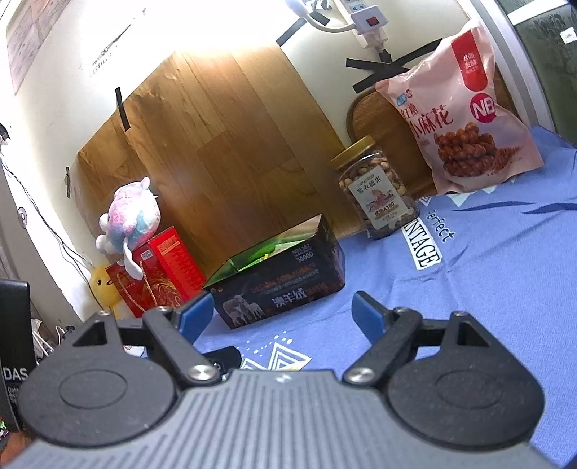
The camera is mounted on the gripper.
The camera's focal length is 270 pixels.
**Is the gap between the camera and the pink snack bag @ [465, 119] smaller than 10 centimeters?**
No

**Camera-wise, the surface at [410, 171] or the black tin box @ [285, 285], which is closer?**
black tin box @ [285, 285]

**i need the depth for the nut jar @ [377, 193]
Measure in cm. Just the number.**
39.2

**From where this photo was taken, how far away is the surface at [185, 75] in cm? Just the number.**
46.6

